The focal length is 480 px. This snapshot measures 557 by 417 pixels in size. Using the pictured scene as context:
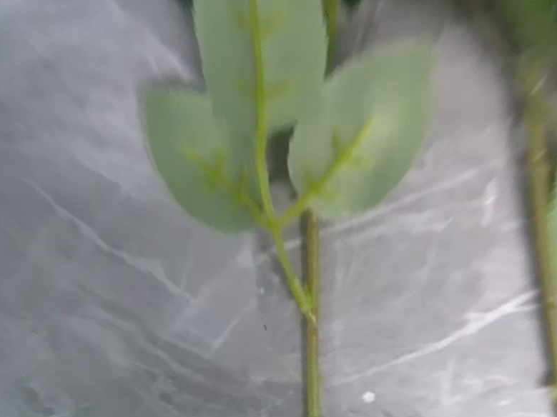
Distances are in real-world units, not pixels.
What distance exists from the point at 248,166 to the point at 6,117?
0.224 ft

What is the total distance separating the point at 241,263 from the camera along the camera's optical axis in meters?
0.133

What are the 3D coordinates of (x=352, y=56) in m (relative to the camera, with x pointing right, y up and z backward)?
(0.021, 0.038, -0.136)

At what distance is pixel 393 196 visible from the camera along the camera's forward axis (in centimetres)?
13.1

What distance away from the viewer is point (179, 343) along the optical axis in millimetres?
133

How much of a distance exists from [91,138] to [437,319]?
10.6cm

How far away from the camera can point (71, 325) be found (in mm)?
137

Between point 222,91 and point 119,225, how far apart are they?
44 mm

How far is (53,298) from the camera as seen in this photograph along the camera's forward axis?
5.43 inches

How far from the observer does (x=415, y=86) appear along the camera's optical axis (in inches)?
5.07

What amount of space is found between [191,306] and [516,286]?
0.090 meters

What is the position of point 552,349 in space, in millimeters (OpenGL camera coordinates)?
(76, -36, -122)

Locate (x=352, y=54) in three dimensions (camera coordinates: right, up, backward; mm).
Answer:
(21, 38, -136)

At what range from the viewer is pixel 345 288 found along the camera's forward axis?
130 millimetres

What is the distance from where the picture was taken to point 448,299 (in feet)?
0.415

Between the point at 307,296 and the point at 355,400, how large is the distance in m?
0.030

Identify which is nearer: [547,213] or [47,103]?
[547,213]

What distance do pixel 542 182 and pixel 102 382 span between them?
13.1 cm

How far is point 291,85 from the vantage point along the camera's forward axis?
0.130 meters
